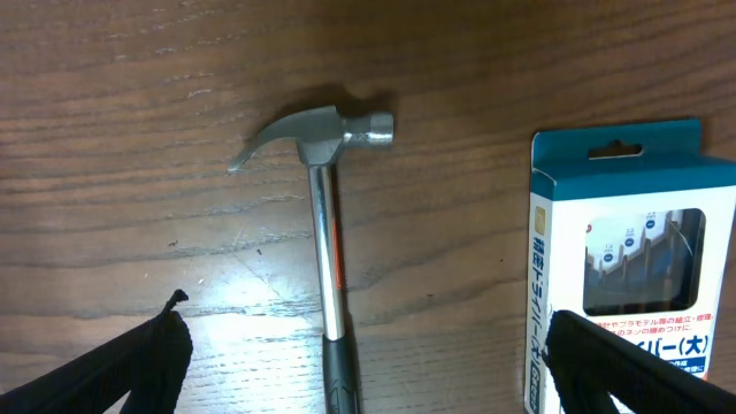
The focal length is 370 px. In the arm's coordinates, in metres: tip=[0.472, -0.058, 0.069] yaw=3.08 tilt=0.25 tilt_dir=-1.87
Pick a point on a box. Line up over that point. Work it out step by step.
Box: at (633, 211)
Where the gripper would land: (355, 249)
Offset right in the picture ≈ 0.110 m
Offset up in the picture ≈ 0.023 m
Picture right, in the arm's axes = (cos(yaw), sin(yaw)) = (cos(3.08), sin(3.08)) = (-0.998, 0.062)
Picture up, in the arm's axes = (-sin(yaw), cos(yaw)) = (-0.062, -0.998)
Move = offset right × picture right + offset up × picture up = 0.110 × (-0.998, 0.062) + 0.023 × (-0.062, -0.998) = (-0.111, -0.016) m
New position = tip + move = (0.472, -0.058) + (-0.111, -0.016) = (0.361, -0.074) m
Length of the move = √((-0.111)² + (-0.016)²) = 0.112 m
Lined up to begin with (within 0.02 m)? 0.112 ≥ 0.02, so no
